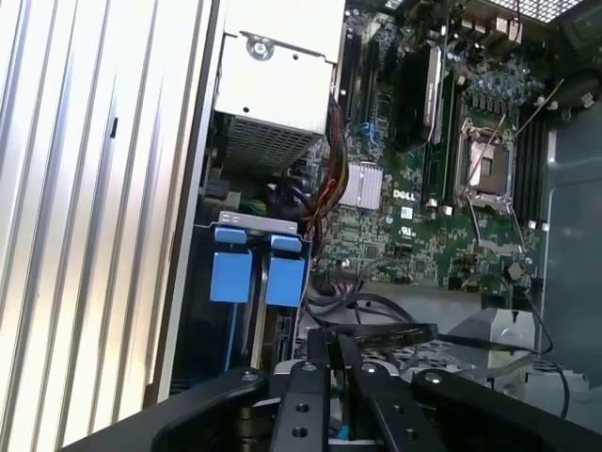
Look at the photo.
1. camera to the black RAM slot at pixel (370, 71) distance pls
38.5 centimetres.
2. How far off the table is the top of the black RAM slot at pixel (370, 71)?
4.6 centimetres.
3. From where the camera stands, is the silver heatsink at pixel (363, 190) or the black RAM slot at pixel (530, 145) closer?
The silver heatsink.
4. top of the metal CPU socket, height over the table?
6.9 centimetres.
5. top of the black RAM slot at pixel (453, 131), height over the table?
6.4 centimetres.
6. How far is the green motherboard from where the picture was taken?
39.2 centimetres.
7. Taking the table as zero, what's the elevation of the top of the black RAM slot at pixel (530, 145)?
6.1 centimetres.
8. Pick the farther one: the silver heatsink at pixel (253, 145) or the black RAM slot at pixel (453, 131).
The black RAM slot.
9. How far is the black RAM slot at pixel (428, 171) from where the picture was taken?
39.4 centimetres.
